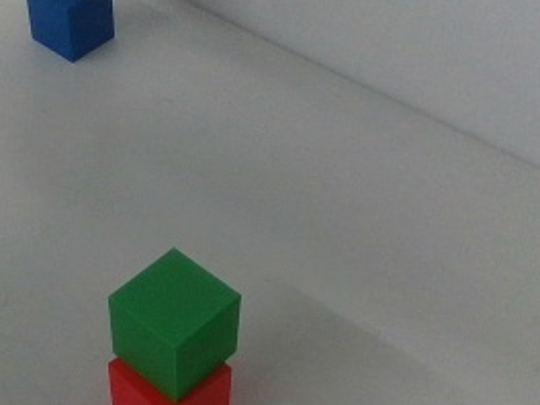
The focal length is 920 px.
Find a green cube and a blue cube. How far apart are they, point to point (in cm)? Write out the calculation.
Green cube: at (172, 305), depth ≈ 47.2 cm
Blue cube: at (72, 25), depth ≈ 75.2 cm
Offset in the image plane ≈ 24.7 cm
Depth offset = 75.2 - 47.2 = 28.0 cm
Distance = √(offset in the image plane² + depth offset²) = √(24.7² + 28.0²) = 37.3 cm
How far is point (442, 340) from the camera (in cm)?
59.8
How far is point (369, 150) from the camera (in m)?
0.72
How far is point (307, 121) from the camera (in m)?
0.74
